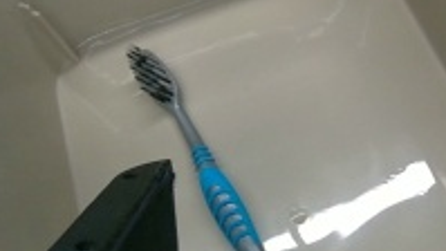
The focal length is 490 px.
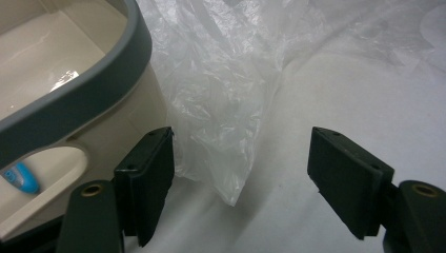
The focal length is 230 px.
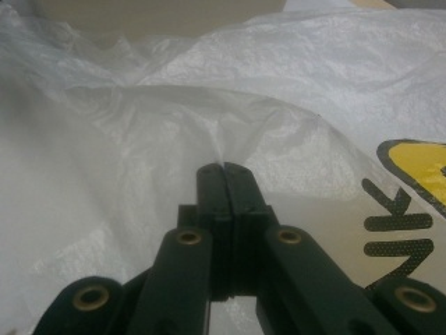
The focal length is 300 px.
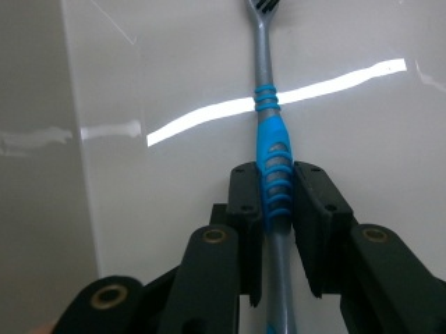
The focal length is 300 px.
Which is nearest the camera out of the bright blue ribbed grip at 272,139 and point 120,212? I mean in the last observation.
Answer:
The bright blue ribbed grip at 272,139
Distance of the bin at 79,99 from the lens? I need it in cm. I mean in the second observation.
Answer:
7.4 centimetres
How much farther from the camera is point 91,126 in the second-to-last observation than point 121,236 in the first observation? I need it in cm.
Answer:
14.6 centimetres
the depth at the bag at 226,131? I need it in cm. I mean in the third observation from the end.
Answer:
16.1 centimetres
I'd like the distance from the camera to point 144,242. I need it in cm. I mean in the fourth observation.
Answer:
12.0 centimetres
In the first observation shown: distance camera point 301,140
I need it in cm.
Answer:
20.9 centimetres
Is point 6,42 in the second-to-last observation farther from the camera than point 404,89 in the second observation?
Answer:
Yes
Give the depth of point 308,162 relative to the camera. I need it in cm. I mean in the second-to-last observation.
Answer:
22.3 centimetres
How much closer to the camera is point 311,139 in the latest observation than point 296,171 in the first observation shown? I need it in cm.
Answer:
9.0 centimetres
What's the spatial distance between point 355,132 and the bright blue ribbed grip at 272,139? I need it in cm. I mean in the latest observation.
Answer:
4.1 centimetres
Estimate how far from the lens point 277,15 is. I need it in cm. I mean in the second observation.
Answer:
21.7 centimetres
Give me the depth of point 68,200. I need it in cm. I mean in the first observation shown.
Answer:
21.3 centimetres
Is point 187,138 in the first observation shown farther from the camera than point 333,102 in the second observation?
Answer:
Yes
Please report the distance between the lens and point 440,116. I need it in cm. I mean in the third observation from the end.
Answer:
15.2 centimetres
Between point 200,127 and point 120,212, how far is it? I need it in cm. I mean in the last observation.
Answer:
4.5 centimetres
